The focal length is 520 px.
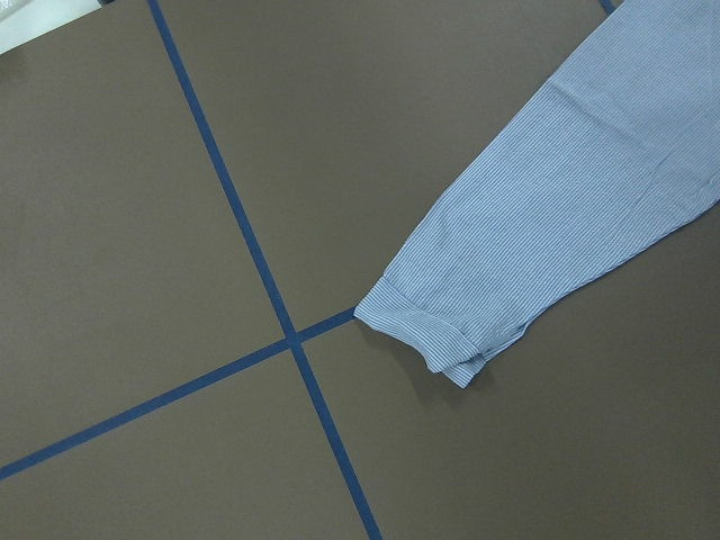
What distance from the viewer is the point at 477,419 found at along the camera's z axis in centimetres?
43.5

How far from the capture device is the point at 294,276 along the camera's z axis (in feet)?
1.539

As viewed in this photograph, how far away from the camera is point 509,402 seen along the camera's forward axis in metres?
0.436

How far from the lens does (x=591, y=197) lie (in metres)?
0.462

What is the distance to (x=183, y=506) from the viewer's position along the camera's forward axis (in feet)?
1.440

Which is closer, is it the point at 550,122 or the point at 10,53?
the point at 550,122

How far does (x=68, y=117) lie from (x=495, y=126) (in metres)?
0.415

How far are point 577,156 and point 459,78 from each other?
0.430 feet

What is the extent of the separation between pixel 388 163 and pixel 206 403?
268 mm

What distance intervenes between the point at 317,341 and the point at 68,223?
26.5cm

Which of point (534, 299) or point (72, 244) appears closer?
point (534, 299)

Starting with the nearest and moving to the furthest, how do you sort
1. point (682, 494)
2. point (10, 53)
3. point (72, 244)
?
1. point (682, 494)
2. point (72, 244)
3. point (10, 53)

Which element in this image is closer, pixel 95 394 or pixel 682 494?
pixel 682 494

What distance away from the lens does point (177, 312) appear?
47.0 cm

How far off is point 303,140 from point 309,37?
0.352 feet

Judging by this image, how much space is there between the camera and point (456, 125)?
0.484 m

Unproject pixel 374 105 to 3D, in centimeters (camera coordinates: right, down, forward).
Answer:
(1.3, -15.9, 49.4)

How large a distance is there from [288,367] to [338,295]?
76mm

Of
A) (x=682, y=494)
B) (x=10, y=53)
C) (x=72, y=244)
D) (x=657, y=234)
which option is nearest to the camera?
(x=682, y=494)

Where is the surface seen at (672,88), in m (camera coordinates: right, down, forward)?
(0.284, -0.169, 0.475)

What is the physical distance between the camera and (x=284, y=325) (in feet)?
1.514

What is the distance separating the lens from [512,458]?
427 millimetres

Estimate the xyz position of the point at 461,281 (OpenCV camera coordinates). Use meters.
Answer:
(0.088, 0.007, 0.454)
